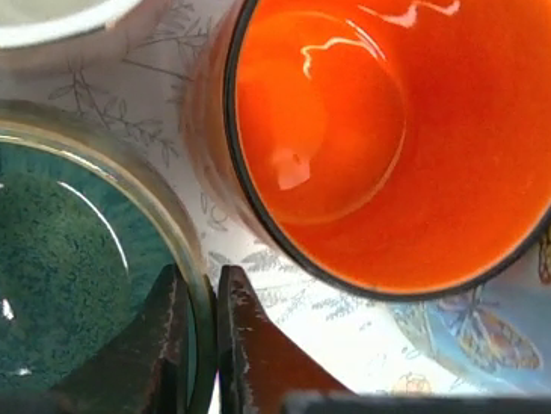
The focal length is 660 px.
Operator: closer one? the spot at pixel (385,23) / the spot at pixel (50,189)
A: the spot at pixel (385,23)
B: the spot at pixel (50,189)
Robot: B
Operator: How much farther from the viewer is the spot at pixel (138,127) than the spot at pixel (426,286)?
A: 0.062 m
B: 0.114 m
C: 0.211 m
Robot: A
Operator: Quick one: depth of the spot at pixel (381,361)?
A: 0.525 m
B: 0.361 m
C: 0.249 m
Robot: C
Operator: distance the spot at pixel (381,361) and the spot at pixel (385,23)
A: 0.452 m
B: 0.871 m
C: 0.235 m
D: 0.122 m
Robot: D
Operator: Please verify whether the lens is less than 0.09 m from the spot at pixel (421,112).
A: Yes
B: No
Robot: B
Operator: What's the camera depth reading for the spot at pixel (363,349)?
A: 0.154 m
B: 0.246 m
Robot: B
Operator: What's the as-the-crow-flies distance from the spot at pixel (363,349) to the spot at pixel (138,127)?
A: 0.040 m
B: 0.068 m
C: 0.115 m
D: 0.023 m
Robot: C
